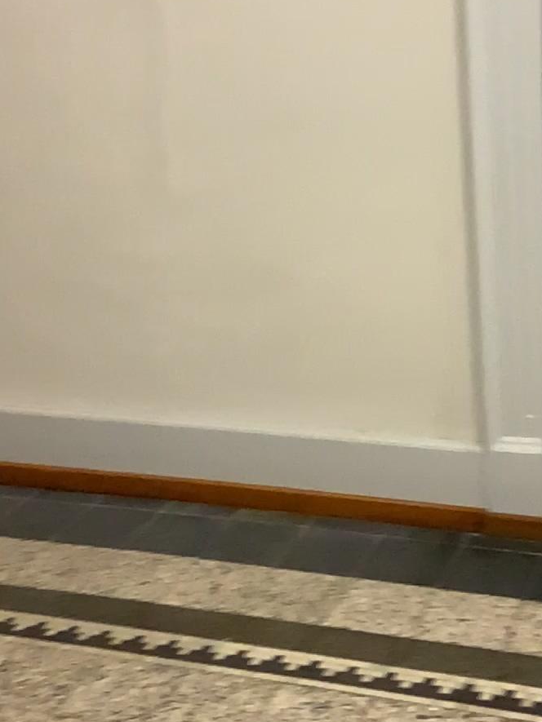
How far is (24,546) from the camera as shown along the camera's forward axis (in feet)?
10.8

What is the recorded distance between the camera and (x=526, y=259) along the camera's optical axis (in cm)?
308

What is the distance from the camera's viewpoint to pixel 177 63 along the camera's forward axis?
3079mm

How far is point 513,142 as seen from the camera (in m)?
2.95

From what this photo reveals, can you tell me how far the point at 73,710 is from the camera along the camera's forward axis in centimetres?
264

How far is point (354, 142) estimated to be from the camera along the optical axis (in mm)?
2968

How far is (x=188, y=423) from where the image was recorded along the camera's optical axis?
3.42 metres

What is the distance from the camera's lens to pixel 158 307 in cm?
335

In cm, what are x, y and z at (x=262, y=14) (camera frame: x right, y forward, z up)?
(-2, 294, 80)

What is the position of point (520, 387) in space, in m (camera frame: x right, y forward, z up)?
(0.61, 3.13, -0.06)

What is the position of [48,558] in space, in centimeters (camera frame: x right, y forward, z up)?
(-53, 323, -47)

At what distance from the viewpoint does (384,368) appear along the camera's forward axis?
3.15 metres
